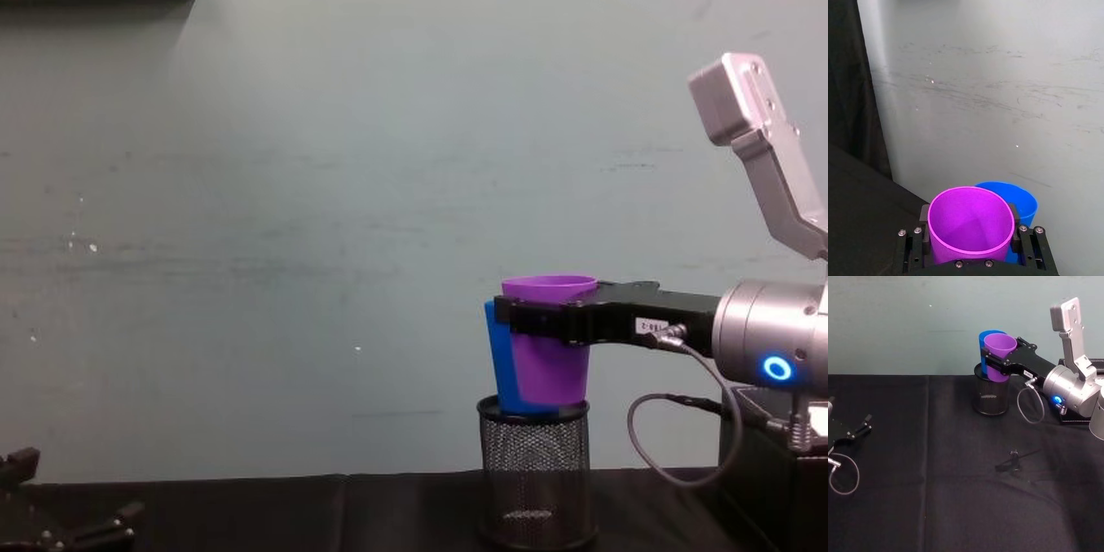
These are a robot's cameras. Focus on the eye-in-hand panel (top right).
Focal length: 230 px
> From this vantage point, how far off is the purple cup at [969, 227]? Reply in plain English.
Looks like 16.9 cm.
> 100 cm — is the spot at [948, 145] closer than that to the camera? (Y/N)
Y
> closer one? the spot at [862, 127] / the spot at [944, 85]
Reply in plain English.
The closer one is the spot at [944, 85].
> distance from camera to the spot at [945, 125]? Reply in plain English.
The depth is 78.3 cm.
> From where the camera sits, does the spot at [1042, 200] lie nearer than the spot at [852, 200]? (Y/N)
N
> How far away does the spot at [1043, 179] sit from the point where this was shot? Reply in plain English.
Approximately 62.7 cm.
